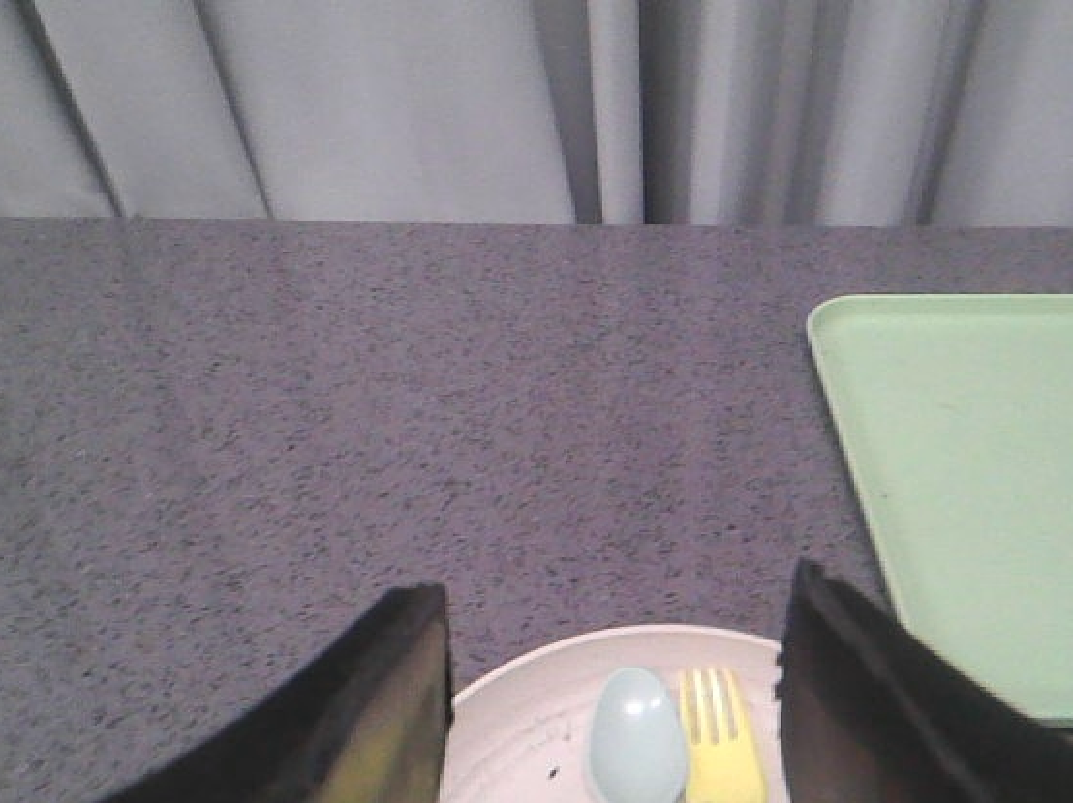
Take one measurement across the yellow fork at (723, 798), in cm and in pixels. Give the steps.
Real size ≈ 2.7 cm
Edges: (682, 800), (767, 796)
Size in pixels = √((767 - 682)² + (800 - 796)²) = 85 px
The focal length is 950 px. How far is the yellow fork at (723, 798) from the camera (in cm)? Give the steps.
Distance = focal length × real size / size in pixels = 950 × 2.7 / 85 = 30.2 cm
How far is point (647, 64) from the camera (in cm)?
57.8
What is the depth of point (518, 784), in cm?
31.2
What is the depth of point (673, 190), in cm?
63.7
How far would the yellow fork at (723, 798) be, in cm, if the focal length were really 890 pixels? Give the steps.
Distance = focal length × real size / size in pixels = 890 × 2.7 / 85 = 28.3 cm
